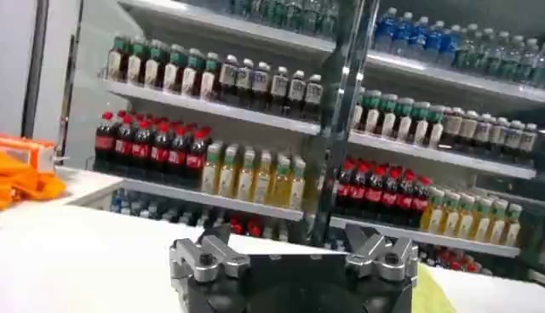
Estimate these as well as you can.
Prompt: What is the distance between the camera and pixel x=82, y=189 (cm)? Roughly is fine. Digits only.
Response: 71

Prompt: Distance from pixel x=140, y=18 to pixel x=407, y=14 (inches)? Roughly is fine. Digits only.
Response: 48

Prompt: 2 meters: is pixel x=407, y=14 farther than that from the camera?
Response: no

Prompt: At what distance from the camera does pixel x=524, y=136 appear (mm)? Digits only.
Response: 1241

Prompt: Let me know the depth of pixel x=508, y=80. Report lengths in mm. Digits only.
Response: 1280

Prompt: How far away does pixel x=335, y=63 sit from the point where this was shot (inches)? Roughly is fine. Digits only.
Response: 45

